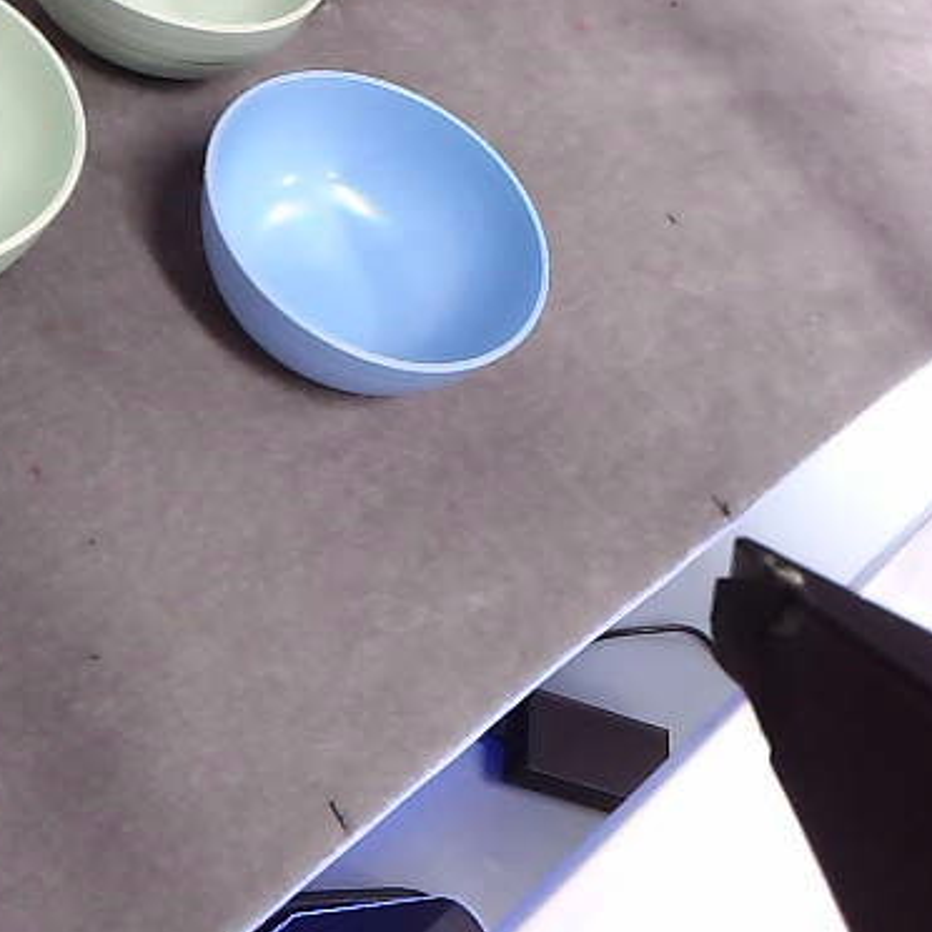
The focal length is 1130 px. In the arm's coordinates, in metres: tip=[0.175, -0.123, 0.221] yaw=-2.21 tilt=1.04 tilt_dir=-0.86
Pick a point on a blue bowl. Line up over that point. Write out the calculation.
Blue bowl: at (377, 239)
Going straight down, the gripper lands at: (46, 928)
Offset right in the picture ≈ 0.095 m
Offset up in the picture ≈ 0.266 m
Picture right, in the arm's axes = (cos(yaw), sin(yaw)) = (cos(-2.21), sin(-2.21)) = (-0.597, -0.803)
Picture up, in the arm's axes = (-sin(yaw), cos(yaw)) = (0.803, -0.597)
Move = offset right · picture right + offset up · picture up = 0.095 · (-0.597, -0.803) + 0.266 · (0.803, -0.597) = (0.157, -0.235) m
Goal = tip + move = (0.175, -0.123) + (0.157, -0.235) = (0.332, -0.358) m
Distance to move = √(0.157² + (-0.235)²) = 0.283 m
Lined up already (within 0.02 m)? 0.283 ≥ 0.02, so no
